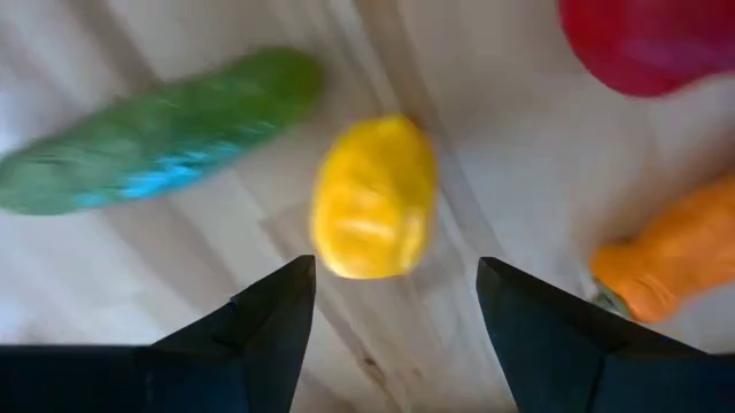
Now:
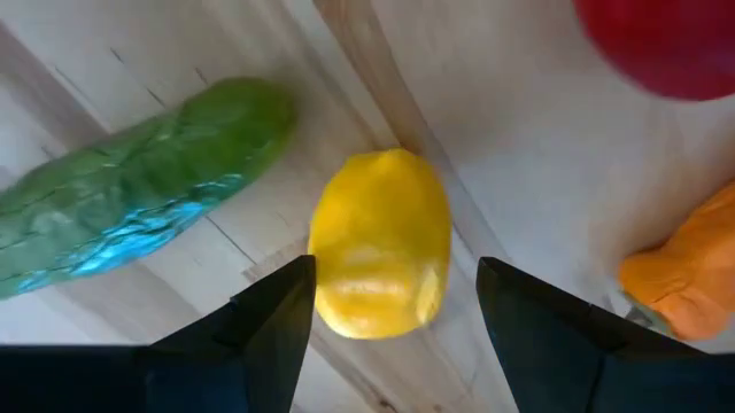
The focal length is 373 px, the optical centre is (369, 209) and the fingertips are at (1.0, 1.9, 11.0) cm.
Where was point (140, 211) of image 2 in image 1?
[187, 146]
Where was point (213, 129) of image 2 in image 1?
[251, 86]
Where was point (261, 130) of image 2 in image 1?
[291, 92]
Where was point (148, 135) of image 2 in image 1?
[200, 84]
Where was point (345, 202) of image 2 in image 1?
[350, 159]
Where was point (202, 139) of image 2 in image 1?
[243, 92]
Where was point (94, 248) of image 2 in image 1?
[146, 173]
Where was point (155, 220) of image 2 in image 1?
[198, 155]
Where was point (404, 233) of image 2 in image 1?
[397, 184]
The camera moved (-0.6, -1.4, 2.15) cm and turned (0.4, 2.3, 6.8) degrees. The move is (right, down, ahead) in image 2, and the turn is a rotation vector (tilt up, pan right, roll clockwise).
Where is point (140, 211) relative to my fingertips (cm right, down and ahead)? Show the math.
Match in image 1: (187, 146)
Lens distortion: small
Without the rotation = (187, 146) rotated by (-0.4, -2.3, -6.8) degrees = (162, 171)
Shift in y = 171 - 211 = -40 px
Pixels from centre = 171 - 209 = -38 px
Depth = (focal length × move down - pixels from centre × move ahead) / shift = (373 × (-1.4) - (-38) × 2.15) / (-40) = (-522.2 - (-81.7)) / (-40) = -440.5 / (-40) = 11.0 cm
Right of the camera = (x - centre x) × depth / focal length = (140 - 369) × 11.0 / 373 = -6.8 cm
Down from the camera = (y - centre y) × depth / focal length = (211 - 209) × 11.0 / 373 = 0.1 cm
Offset = (right, down, depth) - fingertips = (-6.8, 0.1, 11.0) - (1.0, 1.9, 11.0) = (-7.8, -1.8, 0.0) cm
Would closing now pinch that exact spot? no
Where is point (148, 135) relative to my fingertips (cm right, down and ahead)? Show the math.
Match in image 1: (200, 84)
Lens distortion: small
Without the rotation = (200, 84) rotated by (-0.4, -2.3, -6.8) degrees = (168, 107)
Shift in y = 107 - 135 = -28 px
Pixels from centre = 107 - 209 = -102 px
Depth = (focal length × move down - pixels from centre × move ahead) / shift = (373 × (-1.4) - (-102) × 2.15) / (-28) = (-522.2 - (-219.3)) / (-28) = -302.9 / (-28) = 10.8 cm
Right of the camera = (x - centre x) × depth / focal length = (148 - 369) × 10.8 / 373 = -6.4 cm
Down from the camera = (y - centre y) × depth / focal length = (135 - 209) × 10.8 / 373 = -2.1 cm
Offset = (right, down, depth) - fingertips = (-6.4, -2.1, 10.8) - (1.0, 1.9, 11.0) = (-7.4, -4.0, -0.2) cm
Would closing now pinch that exact spot? no
